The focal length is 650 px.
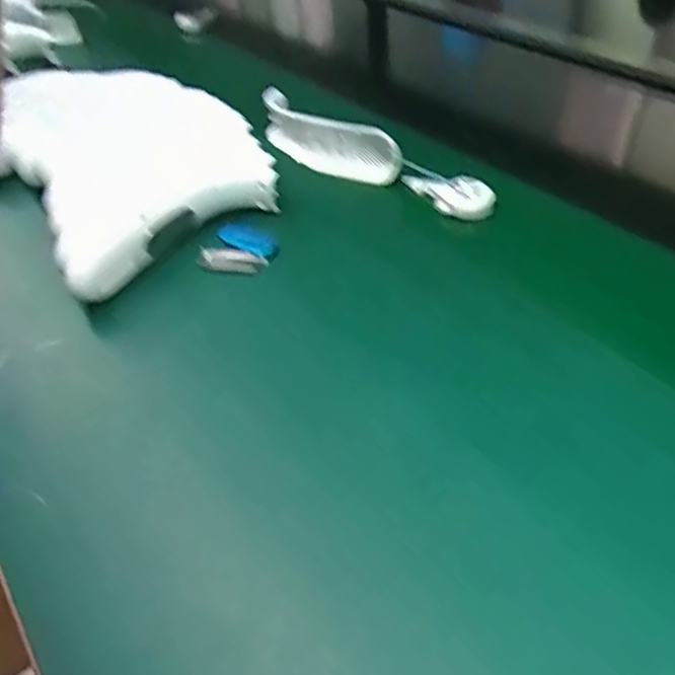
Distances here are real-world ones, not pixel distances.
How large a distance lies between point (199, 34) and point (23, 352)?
75.9 centimetres

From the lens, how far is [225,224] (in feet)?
1.920

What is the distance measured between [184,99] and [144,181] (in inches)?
6.27

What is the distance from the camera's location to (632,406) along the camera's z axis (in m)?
0.519

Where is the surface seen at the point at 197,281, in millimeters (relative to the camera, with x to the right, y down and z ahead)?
(-116, -46, 536)

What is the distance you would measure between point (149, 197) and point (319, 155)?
0.508 m

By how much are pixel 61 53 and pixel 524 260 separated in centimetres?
83.9

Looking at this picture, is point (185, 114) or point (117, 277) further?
point (185, 114)

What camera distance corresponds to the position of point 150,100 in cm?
95.5

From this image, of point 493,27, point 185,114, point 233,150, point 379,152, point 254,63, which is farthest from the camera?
point 493,27

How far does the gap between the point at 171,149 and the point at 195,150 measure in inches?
2.24

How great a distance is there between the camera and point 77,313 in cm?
53.3

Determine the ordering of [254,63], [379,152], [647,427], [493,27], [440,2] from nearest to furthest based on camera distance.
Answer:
[647,427] < [379,152] < [254,63] < [440,2] < [493,27]

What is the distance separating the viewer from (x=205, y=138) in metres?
1.149

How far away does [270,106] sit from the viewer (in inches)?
27.89

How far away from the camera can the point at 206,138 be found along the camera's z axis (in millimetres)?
1149

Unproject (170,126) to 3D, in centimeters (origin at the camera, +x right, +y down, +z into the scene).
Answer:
(-27.0, -34.2, 105.2)

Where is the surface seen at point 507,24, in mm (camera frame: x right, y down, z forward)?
(591, -1088, 2263)

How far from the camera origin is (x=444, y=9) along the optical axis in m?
2.055

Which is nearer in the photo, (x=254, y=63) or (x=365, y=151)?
(x=365, y=151)

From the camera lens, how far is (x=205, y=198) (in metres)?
0.559

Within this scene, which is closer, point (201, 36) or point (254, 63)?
point (201, 36)

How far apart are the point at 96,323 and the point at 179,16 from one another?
711mm
